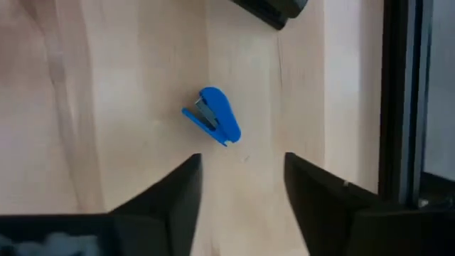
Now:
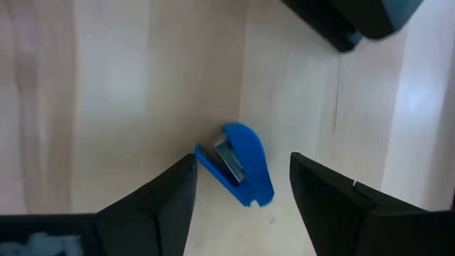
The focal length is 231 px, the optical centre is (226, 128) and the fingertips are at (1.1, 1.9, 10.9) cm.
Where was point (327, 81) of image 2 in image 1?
[270, 51]
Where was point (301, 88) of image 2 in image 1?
[251, 57]
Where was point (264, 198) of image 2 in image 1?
[234, 137]
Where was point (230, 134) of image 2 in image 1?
[205, 94]
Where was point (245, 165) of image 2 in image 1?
[217, 114]
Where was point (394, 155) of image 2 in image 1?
[330, 104]
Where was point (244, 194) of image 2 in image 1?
[220, 135]
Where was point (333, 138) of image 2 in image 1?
[281, 90]
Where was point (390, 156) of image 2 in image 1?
[327, 104]
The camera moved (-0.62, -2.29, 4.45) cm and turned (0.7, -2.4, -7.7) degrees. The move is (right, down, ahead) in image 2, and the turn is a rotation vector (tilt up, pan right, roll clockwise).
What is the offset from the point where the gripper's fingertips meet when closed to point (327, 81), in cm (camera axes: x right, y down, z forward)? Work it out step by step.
In image 1: (270, 51)
Lens distortion: small
With the camera's turn undone = (270, 51) rotated by (-0.7, 2.4, 7.7) degrees = (290, 61)
Disparity in x = 290 - 327 = -37 px
Pixels from centre = 290 - 226 = 64 px
Depth = (focal length * move right - pixels from centre * move ahead) / disparity = (231 * (-0.62) - 64 * 4.45) / (-37) = (-143.22 - 284.8) / (-37) = -428.02 / (-37) = 11.6 cm
Right of the camera = (x - centre x) * depth / focal length = (327 - 226) * 11.6 / 231 = 5.1 cm
Down from the camera = (y - centre y) * depth / focal length = (81 - 128) * 11.6 / 231 = -2.4 cm
Offset = (right, down, depth) - fingertips = (5.1, -2.4, 11.6) - (1.1, 1.9, 10.9) = (4.0, -4.3, 0.7) cm
Between the fingers? no
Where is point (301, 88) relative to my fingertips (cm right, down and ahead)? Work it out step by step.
In image 1: (251, 57)
Lens distortion: small
With the camera's turn undone = (251, 57) rotated by (-0.7, 2.4, 7.7) degrees = (270, 64)
Disparity in x = 270 - 301 = -31 px
Pixels from centre = 270 - 226 = 44 px
Depth = (focal length * move right - pixels from centre * move ahead) / disparity = (231 * (-0.62) - 44 * 4.45) / (-31) = (-143.22 - 195.8) / (-31) = -339.02 / (-31) = 10.9 cm
Right of the camera = (x - centre x) * depth / focal length = (301 - 226) * 10.9 / 231 = 3.5 cm
Down from the camera = (y - centre y) * depth / focal length = (88 - 128) * 10.9 / 231 = -1.9 cm
Offset = (right, down, depth) - fingertips = (3.5, -1.9, 10.9) - (1.1, 1.9, 10.9) = (2.4, -3.8, 0.0) cm
Between the fingers? no
